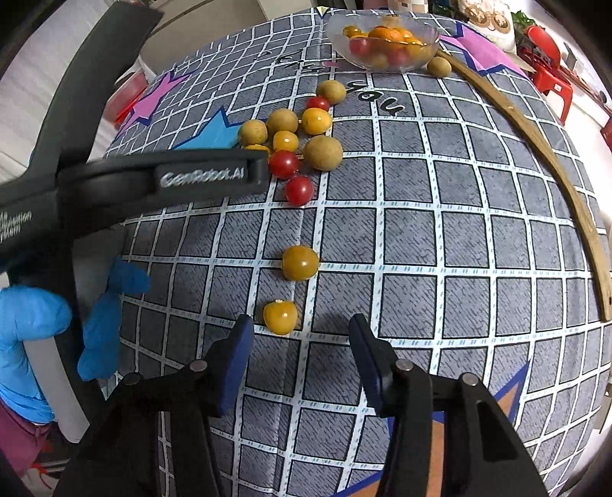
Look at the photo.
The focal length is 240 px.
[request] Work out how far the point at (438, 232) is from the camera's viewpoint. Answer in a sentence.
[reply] The point at (438, 232) has a depth from the camera of 0.131 m.
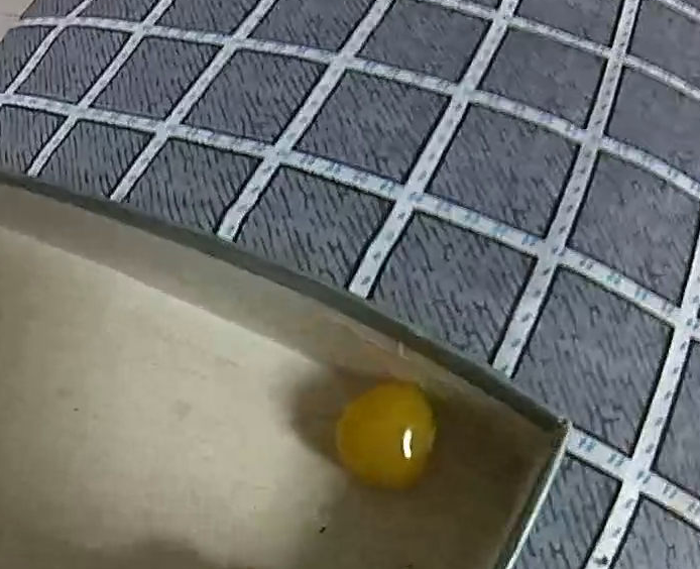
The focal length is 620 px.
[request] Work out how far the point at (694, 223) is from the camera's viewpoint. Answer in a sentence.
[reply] The point at (694, 223) has a depth from the camera of 0.158 m.
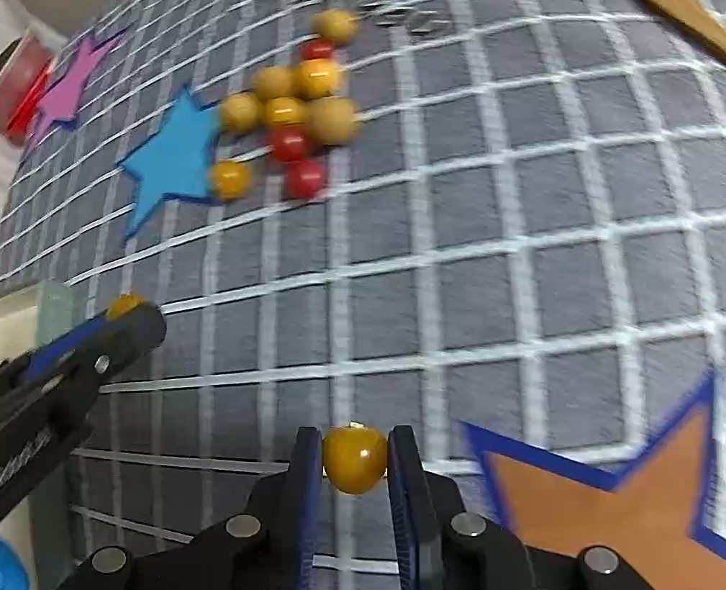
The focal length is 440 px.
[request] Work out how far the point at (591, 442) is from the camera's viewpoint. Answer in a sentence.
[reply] The point at (591, 442) has a depth from the camera of 0.144 m.
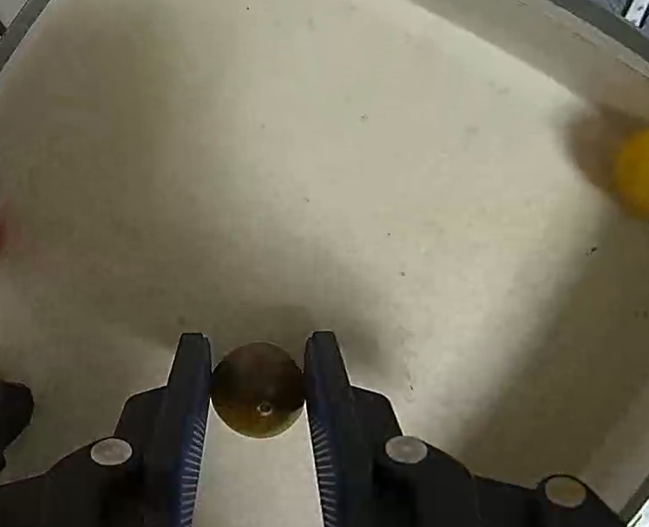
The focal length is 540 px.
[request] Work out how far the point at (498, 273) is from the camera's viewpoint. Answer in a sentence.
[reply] The point at (498, 273) has a depth from the camera of 0.128 m.
